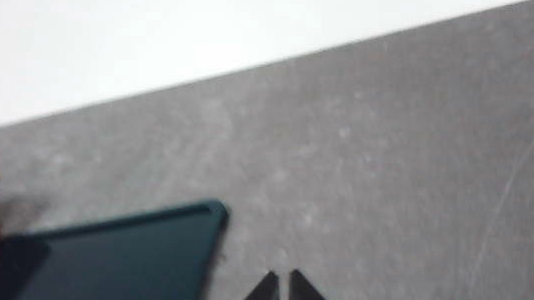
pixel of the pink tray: Not found.
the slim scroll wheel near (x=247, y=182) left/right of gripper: Not found.
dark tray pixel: (x=84, y=294)
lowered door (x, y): Not in view.
